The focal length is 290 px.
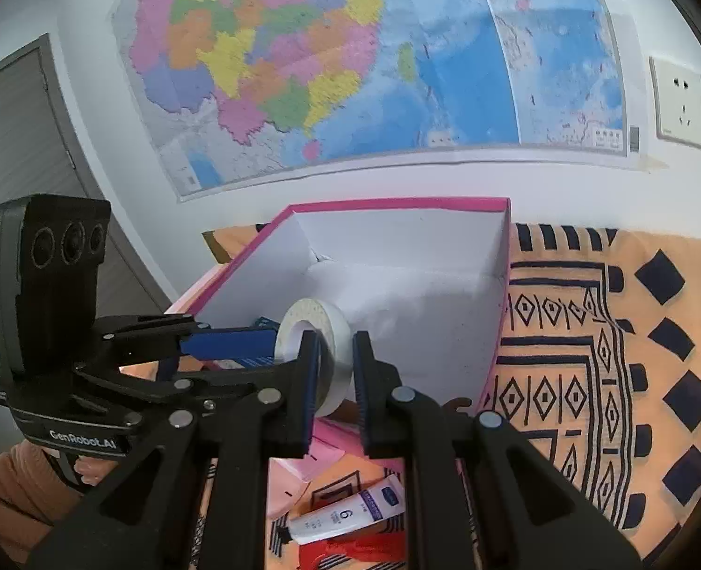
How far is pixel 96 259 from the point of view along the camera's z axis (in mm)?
117

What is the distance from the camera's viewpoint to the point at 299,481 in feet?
0.673

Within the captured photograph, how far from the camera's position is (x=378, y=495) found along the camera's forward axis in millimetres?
177

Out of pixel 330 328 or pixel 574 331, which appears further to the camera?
pixel 574 331

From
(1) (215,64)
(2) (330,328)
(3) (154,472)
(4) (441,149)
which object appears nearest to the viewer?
(3) (154,472)

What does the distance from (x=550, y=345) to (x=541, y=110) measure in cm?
23.1

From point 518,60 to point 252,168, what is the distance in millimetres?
435

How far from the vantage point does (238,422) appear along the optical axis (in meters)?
0.066

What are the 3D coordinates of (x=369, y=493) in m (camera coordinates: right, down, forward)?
(0.017, 0.161, 0.179)

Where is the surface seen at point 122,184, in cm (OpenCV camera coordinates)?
(-92.4, -39.8, 84.5)

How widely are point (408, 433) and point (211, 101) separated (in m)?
0.541

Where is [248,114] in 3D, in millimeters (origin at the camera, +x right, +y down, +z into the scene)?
(-159, -266, 373)

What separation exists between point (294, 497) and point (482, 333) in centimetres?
23.4

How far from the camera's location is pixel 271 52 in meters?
0.279

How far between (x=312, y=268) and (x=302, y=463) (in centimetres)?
29.4

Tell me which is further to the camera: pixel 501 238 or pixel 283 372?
pixel 501 238

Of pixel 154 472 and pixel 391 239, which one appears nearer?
pixel 154 472

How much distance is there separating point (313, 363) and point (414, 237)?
0.261m

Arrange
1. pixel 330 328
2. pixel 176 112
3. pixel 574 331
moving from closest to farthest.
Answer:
pixel 330 328 → pixel 574 331 → pixel 176 112

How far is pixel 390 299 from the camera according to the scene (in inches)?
13.58

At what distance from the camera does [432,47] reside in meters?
0.207

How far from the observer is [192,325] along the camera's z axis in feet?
0.513

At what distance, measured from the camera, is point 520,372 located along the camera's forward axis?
0.224 metres
